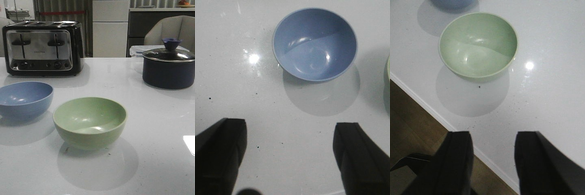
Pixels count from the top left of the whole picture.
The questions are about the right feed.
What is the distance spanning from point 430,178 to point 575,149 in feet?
0.96

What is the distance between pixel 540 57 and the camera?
388 mm

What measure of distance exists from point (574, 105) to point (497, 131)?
14.1 cm

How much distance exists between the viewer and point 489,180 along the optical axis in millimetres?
957

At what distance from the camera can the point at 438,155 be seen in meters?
0.09

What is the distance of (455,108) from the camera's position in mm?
351

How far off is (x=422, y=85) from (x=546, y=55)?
0.24 meters

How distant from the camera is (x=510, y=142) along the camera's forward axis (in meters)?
0.33

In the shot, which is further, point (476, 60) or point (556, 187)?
point (476, 60)

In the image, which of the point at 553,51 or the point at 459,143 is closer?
the point at 459,143

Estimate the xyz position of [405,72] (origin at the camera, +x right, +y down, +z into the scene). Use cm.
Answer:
(-15.6, -4.8, 38.3)

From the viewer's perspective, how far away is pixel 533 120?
0.34 m

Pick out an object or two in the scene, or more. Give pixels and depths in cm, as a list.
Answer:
- green bowl (478, 44): 40.3 cm

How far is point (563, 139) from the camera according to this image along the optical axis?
32.5 centimetres

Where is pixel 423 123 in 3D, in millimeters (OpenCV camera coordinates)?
(-353, 143, 1107)

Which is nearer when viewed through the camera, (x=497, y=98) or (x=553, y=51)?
(x=497, y=98)

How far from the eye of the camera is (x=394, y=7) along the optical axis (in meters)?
0.45

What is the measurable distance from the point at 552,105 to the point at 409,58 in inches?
11.22
